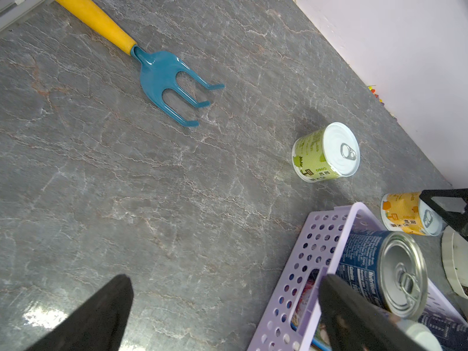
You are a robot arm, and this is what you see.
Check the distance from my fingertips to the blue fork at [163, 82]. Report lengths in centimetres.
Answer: The gap is 23.4 cm.
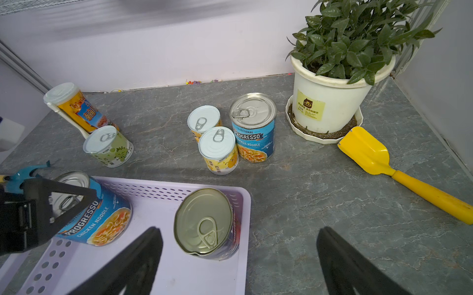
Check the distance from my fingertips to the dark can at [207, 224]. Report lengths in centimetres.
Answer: The gap is 11.7 cm.
